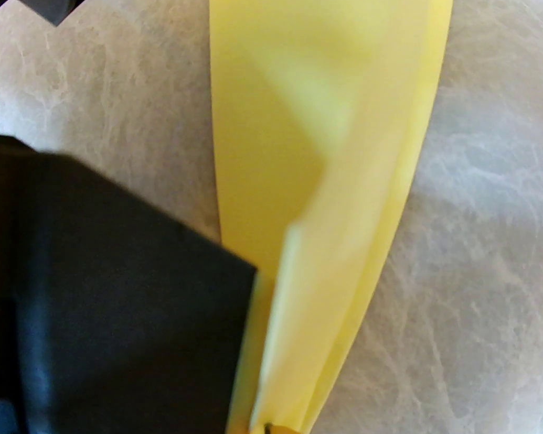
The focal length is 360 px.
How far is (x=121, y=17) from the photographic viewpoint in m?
0.115

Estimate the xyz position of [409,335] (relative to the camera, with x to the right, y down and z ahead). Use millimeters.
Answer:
(38, 31, 86)

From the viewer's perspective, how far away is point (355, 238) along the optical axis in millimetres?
89

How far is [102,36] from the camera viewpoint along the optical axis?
0.383 feet

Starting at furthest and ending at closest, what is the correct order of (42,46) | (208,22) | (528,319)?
(42,46) → (208,22) → (528,319)

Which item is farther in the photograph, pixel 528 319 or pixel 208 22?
pixel 208 22

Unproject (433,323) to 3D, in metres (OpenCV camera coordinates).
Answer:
(0.044, 0.028, 0.084)

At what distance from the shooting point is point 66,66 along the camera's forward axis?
12.1cm

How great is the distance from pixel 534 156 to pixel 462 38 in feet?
0.133

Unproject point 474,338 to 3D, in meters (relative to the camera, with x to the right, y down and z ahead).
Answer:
(0.057, 0.032, 0.081)

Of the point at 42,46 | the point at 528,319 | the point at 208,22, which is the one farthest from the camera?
the point at 42,46

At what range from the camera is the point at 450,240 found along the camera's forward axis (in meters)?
0.084

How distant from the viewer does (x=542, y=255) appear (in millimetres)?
76

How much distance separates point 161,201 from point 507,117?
0.353 feet

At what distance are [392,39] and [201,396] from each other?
0.331 feet

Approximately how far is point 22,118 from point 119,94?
0.064 meters

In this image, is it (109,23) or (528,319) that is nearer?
(528,319)

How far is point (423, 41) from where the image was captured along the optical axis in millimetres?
86

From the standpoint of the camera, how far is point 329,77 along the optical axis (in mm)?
92

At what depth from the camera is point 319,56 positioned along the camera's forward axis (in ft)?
0.303

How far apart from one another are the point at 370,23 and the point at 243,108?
47 mm

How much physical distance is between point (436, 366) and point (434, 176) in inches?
2.04

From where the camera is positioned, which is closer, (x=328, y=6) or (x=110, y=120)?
(x=328, y=6)
